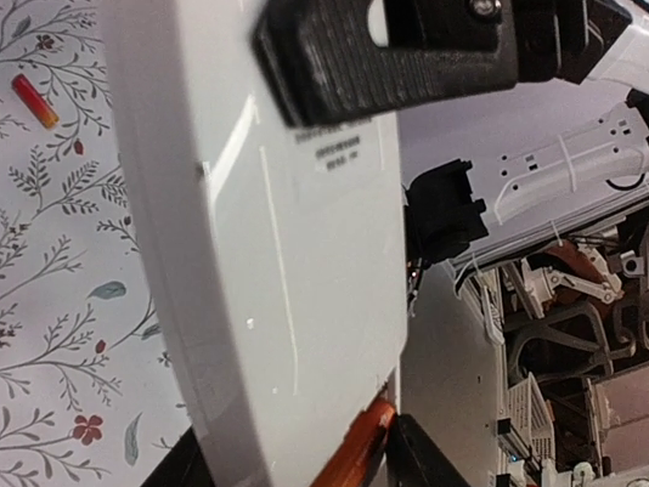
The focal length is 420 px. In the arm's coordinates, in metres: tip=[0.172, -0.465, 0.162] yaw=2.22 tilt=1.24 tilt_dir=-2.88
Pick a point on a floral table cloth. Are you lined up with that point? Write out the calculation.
Floral table cloth: pixel (52, 407)
Where the gripper would land, going straight down: (305, 436)
Gap right in the picture ≈ -0.019 m
Gap up in the picture ≈ 0.012 m
Picture right, in the arm's axes = (cos(yaw), sin(yaw)) = (cos(2.22), sin(2.22)) = (-0.605, 0.797)
Picture up, in the arm's axes = (-sin(yaw), cos(yaw)) = (-0.797, -0.605)
Move = gap right × picture right + gap up × picture up = -0.019 × (-0.605, 0.797) + 0.012 × (-0.797, -0.605) = (0.002, -0.022) m
Target = tip + move = (0.172, -0.465) + (0.002, -0.022) = (0.174, -0.487) m
Length of the move = √(0.002² + (-0.022)²) = 0.022 m
Lined up (within 0.02 m)? 0.022 ≥ 0.02, so no
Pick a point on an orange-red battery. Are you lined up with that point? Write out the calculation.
Orange-red battery: pixel (28, 94)
Where the gripper would land, going straight down: (305, 436)
Gap right in the picture ≈ -0.103 m
Gap up in the picture ≈ 0.184 m
Picture right, in the arm's axes = (cos(yaw), sin(yaw)) = (cos(2.22), sin(2.22)) = (-0.605, 0.797)
Picture up, in the arm's axes = (-sin(yaw), cos(yaw)) = (-0.797, -0.605)
Move = gap right × picture right + gap up × picture up = -0.103 × (-0.605, 0.797) + 0.184 × (-0.797, -0.605) = (-0.084, -0.193) m
Target = tip + move = (0.172, -0.465) + (-0.084, -0.193) = (0.088, -0.658) m
Length of the move = √((-0.084)² + (-0.193)²) = 0.210 m
Lined up (within 0.02 m)? 0.210 ≥ 0.02, so no
